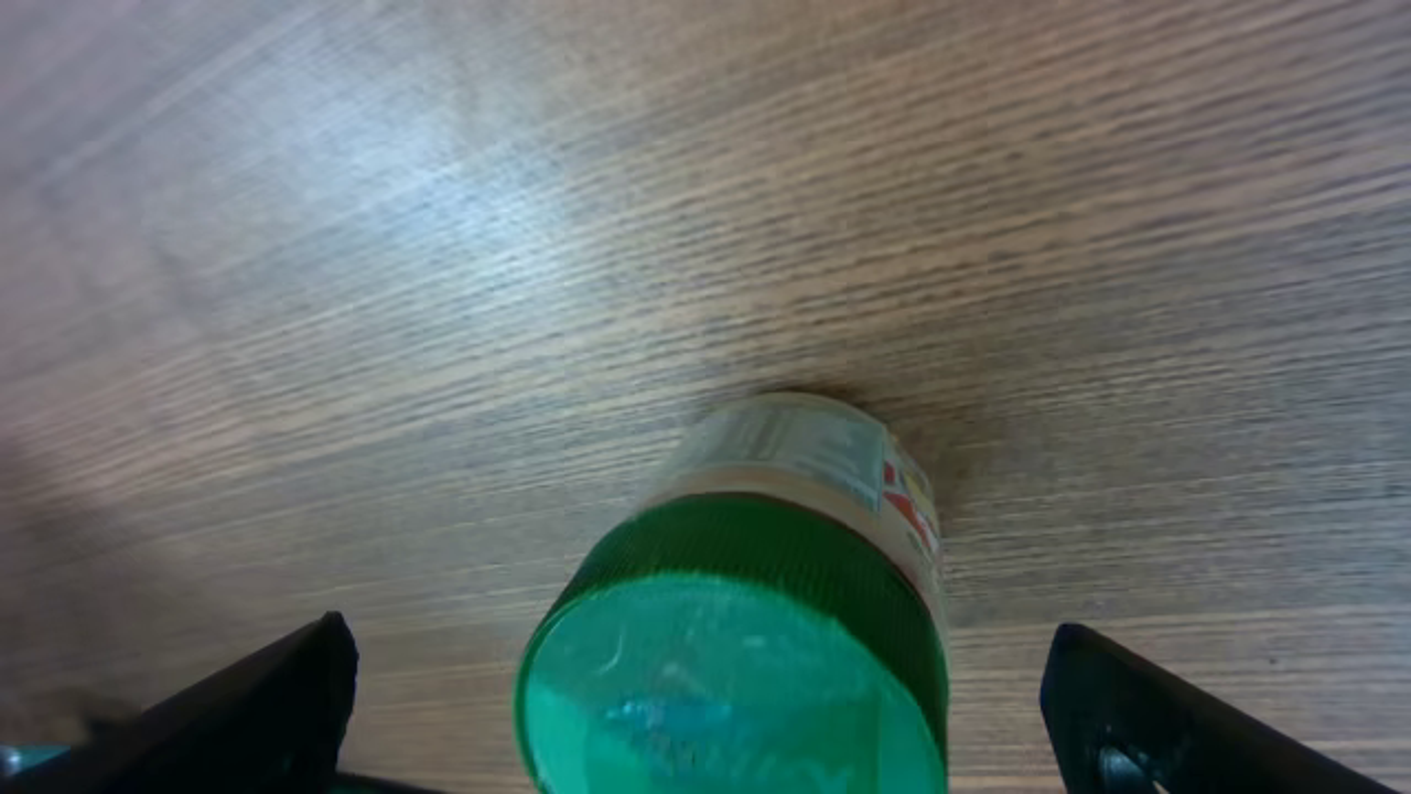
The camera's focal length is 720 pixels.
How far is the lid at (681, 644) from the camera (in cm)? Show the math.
Physical span: about 6.1 cm
Edge pixels: (530, 644), (938, 644)
Apparent span = 938 - 530 = 408 px
Depth = focal length * physical span / apparent span = 720 * 6.1 / 408 = 10.8 cm
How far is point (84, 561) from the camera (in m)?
0.272
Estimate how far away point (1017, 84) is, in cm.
14.1
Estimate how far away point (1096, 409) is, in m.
0.155
